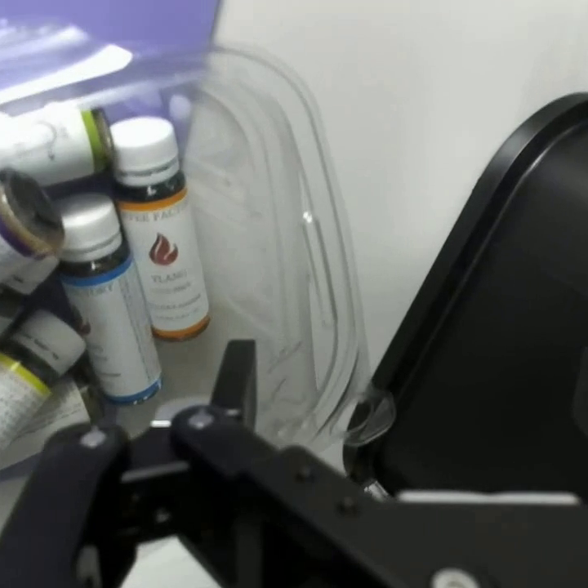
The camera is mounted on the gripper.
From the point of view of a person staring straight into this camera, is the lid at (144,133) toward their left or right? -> Right.
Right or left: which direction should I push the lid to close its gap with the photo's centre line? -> Right.
